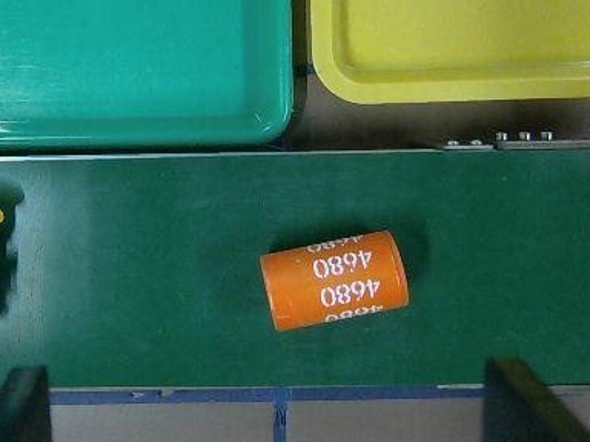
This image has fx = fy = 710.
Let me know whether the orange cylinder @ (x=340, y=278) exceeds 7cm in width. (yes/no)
No

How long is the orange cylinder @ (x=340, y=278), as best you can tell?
8.3cm

